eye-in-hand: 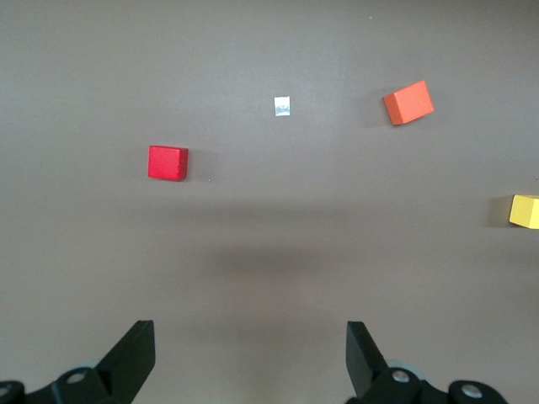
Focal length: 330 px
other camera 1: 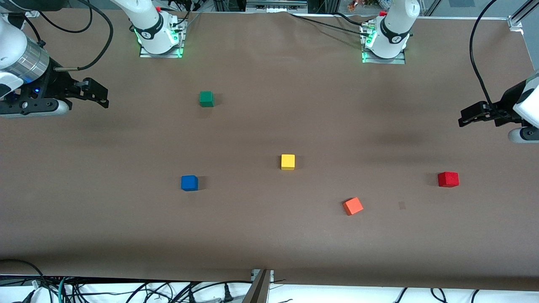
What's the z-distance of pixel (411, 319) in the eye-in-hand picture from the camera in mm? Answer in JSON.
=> {"value_mm": 606}
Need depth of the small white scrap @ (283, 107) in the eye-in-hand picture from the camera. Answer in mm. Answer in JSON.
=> {"value_mm": 532}
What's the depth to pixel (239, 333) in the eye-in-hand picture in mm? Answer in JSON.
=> {"value_mm": 608}
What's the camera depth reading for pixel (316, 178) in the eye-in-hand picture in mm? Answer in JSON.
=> {"value_mm": 554}
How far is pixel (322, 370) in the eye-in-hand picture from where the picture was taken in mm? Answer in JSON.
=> {"value_mm": 626}
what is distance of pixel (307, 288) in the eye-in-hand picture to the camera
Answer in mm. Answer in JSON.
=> {"value_mm": 592}
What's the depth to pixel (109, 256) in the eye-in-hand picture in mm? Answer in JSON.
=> {"value_mm": 577}
